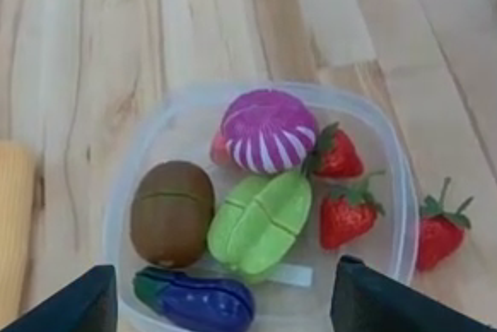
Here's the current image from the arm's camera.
1. Would a line sliding down from the top of the photo reach the dark purple aubergine before the brown fruit seen at [173, 211]?
No.
2. Between the brown fruit seen at [173, 211] and the image centre, which has the larger pixel x-coordinate, the object or the centre?
The centre.
3. Which of the image's two halves, right or left, should you print if you want the brown fruit seen at [173, 211] out of the print?
Right.
